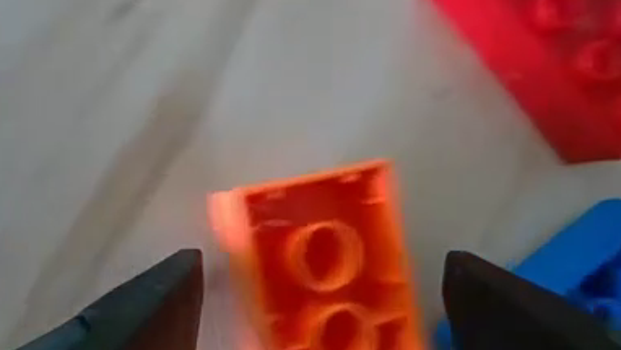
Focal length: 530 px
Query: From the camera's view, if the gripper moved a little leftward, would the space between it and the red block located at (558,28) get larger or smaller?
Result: Larger
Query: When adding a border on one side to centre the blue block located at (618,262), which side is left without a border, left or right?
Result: Left
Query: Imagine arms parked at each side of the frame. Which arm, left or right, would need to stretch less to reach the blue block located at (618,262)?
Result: Right
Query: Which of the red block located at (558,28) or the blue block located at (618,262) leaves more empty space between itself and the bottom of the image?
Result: The red block
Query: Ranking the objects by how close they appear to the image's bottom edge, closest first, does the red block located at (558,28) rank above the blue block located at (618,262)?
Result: No
